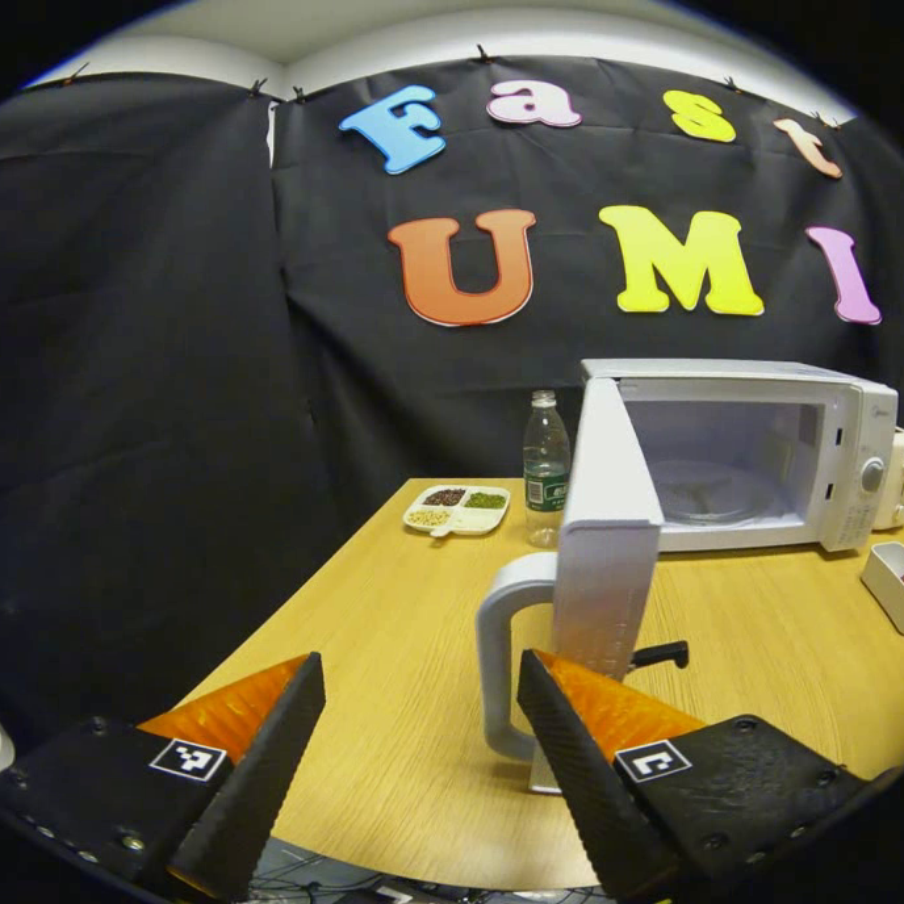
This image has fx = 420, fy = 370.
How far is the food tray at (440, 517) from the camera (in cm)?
63.4
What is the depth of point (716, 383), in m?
0.34
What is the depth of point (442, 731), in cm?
26.1
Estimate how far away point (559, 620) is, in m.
0.13
